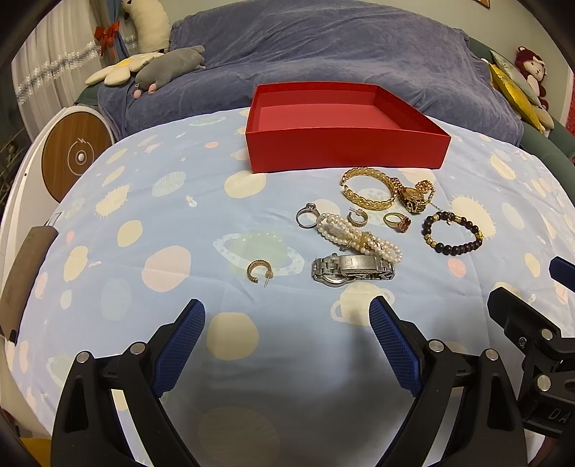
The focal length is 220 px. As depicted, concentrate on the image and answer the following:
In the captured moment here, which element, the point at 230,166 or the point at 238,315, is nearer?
the point at 238,315

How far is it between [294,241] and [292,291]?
0.139ft

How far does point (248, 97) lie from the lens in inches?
28.81

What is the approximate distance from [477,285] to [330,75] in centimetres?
85.4

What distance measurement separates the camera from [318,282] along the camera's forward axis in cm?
15.1

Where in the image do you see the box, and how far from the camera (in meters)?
[345,151], 0.215 meters

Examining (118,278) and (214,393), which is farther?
(118,278)

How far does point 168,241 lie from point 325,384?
17.1 cm

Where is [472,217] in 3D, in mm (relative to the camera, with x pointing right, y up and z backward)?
(200, 27, -180)

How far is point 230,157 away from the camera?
260 mm

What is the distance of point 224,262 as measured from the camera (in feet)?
0.54

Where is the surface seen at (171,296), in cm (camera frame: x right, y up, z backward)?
(-8.8, -4.1, -14.7)

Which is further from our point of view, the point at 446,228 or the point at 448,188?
the point at 448,188

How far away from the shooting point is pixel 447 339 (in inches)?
4.47

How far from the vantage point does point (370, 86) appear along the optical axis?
340mm

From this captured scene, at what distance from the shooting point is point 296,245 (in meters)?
0.17

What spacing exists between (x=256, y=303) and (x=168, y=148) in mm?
308

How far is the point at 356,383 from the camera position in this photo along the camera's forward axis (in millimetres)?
106
